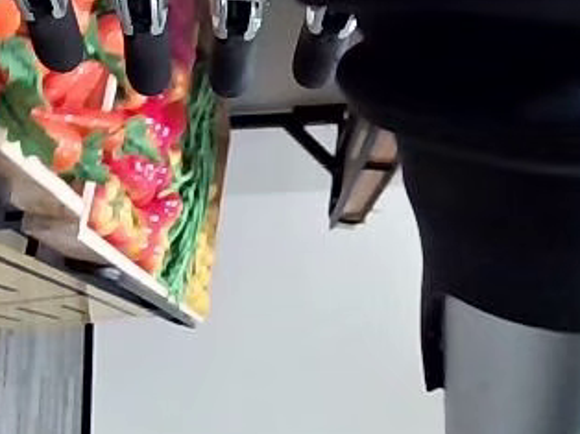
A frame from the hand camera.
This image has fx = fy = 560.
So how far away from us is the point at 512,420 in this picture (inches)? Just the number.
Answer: 3.8
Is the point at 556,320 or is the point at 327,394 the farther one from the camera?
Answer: point at 327,394
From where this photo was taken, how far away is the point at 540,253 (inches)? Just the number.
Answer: 2.9
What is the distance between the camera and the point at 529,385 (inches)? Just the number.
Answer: 3.6
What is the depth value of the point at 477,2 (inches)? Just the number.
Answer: 2.2
